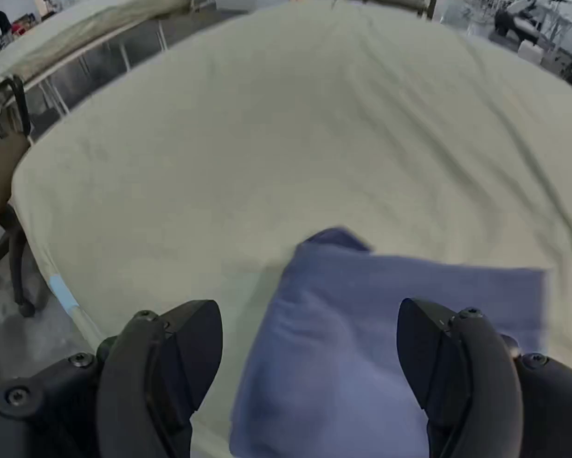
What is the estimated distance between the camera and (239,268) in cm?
22.6

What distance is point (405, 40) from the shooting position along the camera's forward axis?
47.4cm

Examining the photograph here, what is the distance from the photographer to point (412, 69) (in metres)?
0.388

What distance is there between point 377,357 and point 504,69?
0.735 metres

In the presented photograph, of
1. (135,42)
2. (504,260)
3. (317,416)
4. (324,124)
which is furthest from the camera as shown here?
(135,42)

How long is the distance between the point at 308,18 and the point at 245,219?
65.4cm

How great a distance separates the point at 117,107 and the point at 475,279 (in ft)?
1.865

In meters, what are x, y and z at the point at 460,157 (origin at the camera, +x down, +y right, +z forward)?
(-0.083, 0.217, 0.271)

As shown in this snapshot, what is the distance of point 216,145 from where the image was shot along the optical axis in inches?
11.95

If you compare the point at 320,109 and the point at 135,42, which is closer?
the point at 320,109

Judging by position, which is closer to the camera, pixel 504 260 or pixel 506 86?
pixel 504 260

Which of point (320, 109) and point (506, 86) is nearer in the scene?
point (320, 109)

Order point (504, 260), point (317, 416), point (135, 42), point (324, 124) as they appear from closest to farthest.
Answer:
point (317, 416)
point (504, 260)
point (324, 124)
point (135, 42)

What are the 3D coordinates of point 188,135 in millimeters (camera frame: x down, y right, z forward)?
(-118, -131, 317)

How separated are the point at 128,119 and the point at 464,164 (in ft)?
1.618

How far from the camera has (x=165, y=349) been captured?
73mm

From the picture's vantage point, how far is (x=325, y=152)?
0.285 meters

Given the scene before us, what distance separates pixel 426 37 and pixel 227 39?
52.2cm

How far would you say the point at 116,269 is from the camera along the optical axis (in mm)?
229

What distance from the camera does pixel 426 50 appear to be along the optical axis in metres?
0.442

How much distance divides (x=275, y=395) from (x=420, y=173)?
0.843 feet

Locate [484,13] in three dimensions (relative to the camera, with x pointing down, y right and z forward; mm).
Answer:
(-3673, 3502, 2596)

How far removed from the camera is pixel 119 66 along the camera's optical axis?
6.173 feet
